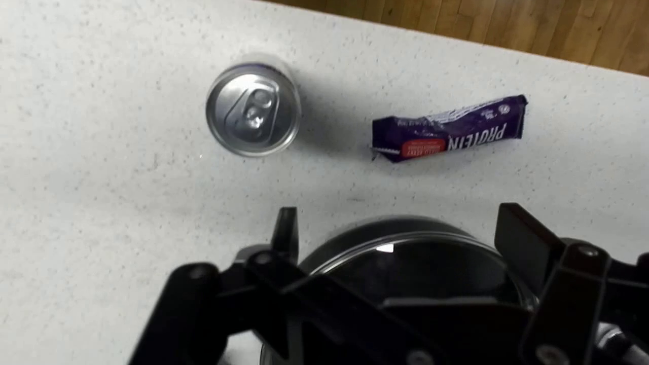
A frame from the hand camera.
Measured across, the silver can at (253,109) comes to 5 centimetres.
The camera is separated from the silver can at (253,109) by 21 centimetres.
